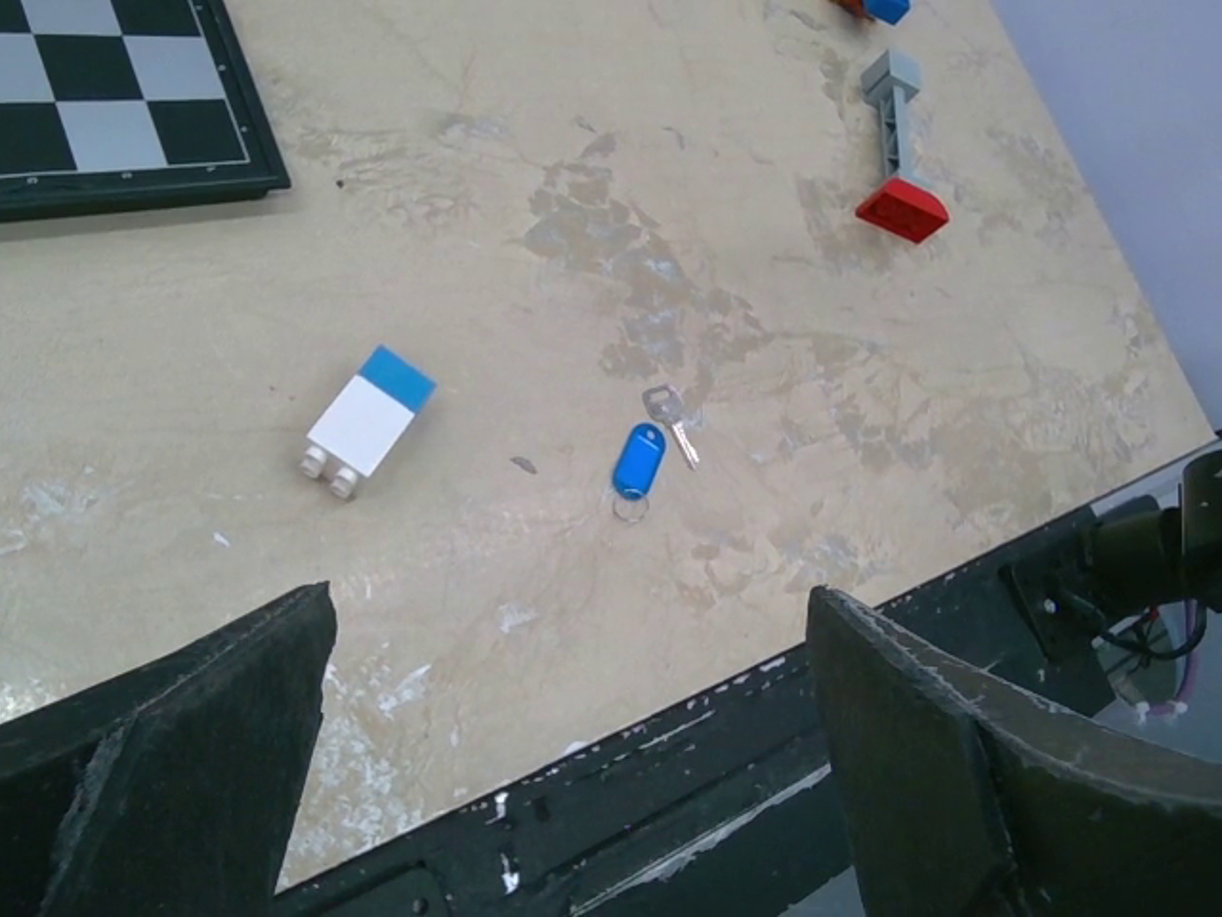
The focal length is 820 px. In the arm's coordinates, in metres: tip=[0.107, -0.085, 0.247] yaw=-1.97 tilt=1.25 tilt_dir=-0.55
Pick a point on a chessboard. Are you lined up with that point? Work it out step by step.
Chessboard: at (58, 106)
Spot straight below the gripper: (355, 711)
Error right in the image ~ -0.160 m
Error up in the image ~ 0.248 m
Image right, in the arm's axes = (cos(yaw), sin(yaw)) = (cos(-1.97), sin(-1.97)) = (-0.389, -0.921)
Image up, in the arm's axes = (-sin(yaw), cos(yaw)) = (0.921, -0.389)
Move = error right * image right + error up * image up = -0.160 * (-0.389, -0.921) + 0.248 * (0.921, -0.389) = (0.291, 0.051) m
Target = tip + move = (0.107, -0.085) + (0.291, 0.051) = (0.398, -0.034) m
Distance to move = sqrt(0.291**2 + 0.051**2) = 0.295 m
Lined up (within 0.02 m)? 0.295 >= 0.02, so no
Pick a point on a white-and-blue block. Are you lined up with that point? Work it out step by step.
White-and-blue block: at (356, 430)
Spot straight below the gripper: (355, 711)
Error right in the image ~ -0.018 m
Error up in the image ~ 0.115 m
Image right, in the arm's axes = (cos(yaw), sin(yaw)) = (cos(-1.97), sin(-1.97)) = (-0.389, -0.921)
Image up, in the arm's axes = (-sin(yaw), cos(yaw)) = (0.921, -0.389)
Move = error right * image right + error up * image up = -0.018 * (-0.389, -0.921) + 0.115 * (0.921, -0.389) = (0.113, -0.028) m
Target = tip + move = (0.107, -0.085) + (0.113, -0.028) = (0.220, -0.113) m
Distance to move = sqrt(0.113**2 + (-0.028)**2) = 0.116 m
Lined up (within 0.02 m)? 0.116 >= 0.02, so no
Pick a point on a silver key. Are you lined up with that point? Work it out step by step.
Silver key: at (659, 400)
Spot straight below the gripper: (355, 711)
Error right in the image ~ 0.152 m
Error up in the image ~ 0.180 m
Image right, in the arm's axes = (cos(yaw), sin(yaw)) = (cos(-1.97), sin(-1.97)) = (-0.389, -0.921)
Image up, in the arm's axes = (-sin(yaw), cos(yaw)) = (0.921, -0.389)
Move = error right * image right + error up * image up = 0.152 * (-0.389, -0.921) + 0.180 * (0.921, -0.389) = (0.107, -0.210) m
Target = tip + move = (0.107, -0.085) + (0.107, -0.210) = (0.214, -0.295) m
Distance to move = sqrt(0.107**2 + (-0.210)**2) = 0.236 m
Lined up (within 0.02 m)? 0.236 >= 0.02, so no
